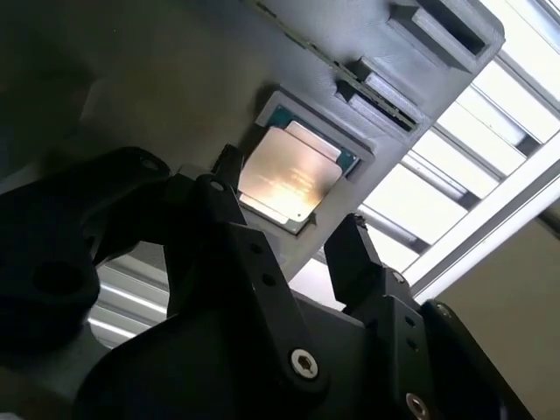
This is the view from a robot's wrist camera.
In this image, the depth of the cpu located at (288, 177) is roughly 6.5 in.
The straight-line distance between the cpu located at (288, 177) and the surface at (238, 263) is 3.6 in.
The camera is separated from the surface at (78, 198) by 3.1 in.
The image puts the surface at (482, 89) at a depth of 6.6 in.
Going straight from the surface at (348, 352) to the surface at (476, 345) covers 1.8 in.
